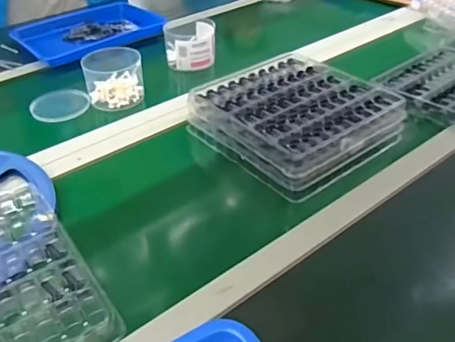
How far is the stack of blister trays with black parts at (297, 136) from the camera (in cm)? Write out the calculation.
Edge pixels: (194, 87), (372, 159)
Physical span ≈ 31.5 cm
Span in pixels = √((372 - 194)² + (159 - 87)²) = 192 px
Focal length ≈ 450 px
Distance = focal length · physical span / span in pixels = 450 · 31.5 / 192 = 73.8 cm
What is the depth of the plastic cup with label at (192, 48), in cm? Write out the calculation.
Edge pixels: (189, 20), (189, 71)
Physical span ≈ 11.2 cm
Span in pixels = 71 - 20 = 51 px
Distance = focal length · physical span / span in pixels = 450 · 11.2 / 51 = 98.8 cm
